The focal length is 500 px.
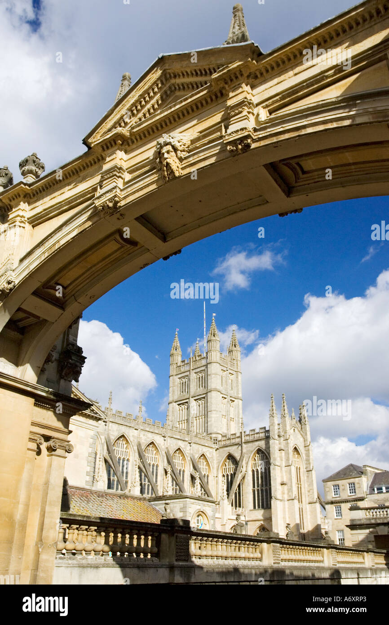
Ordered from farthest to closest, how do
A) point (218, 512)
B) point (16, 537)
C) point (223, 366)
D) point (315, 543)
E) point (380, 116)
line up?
point (223, 366) → point (218, 512) → point (315, 543) → point (16, 537) → point (380, 116)

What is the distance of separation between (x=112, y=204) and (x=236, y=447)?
183ft

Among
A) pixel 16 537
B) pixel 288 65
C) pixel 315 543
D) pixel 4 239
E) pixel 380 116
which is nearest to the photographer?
pixel 380 116

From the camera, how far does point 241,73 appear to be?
738cm

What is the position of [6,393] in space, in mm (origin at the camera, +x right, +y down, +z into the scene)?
(-3410, 1474, 9062)

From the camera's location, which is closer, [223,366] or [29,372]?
[29,372]

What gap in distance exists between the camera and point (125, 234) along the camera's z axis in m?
8.72

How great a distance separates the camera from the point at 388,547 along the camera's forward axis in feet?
79.8

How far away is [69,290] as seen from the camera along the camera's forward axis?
1012 cm

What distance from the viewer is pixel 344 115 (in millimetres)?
6082

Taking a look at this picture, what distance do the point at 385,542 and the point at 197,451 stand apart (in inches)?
1458

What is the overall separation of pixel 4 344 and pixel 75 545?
398 cm

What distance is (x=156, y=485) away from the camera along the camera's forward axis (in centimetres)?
5084

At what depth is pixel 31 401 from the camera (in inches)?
370

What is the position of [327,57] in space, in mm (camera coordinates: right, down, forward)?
(1784, -3420, 6699)

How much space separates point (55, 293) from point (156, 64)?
4680 mm

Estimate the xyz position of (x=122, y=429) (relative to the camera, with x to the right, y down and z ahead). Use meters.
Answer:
(-7.28, 11.88, 50.62)

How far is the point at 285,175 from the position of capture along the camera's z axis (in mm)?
7605

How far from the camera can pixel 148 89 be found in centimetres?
912

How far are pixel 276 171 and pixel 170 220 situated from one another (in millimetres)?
2146

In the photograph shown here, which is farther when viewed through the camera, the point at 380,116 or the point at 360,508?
the point at 360,508

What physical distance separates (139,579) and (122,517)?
11.8 metres

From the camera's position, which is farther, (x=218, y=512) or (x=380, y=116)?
(x=218, y=512)
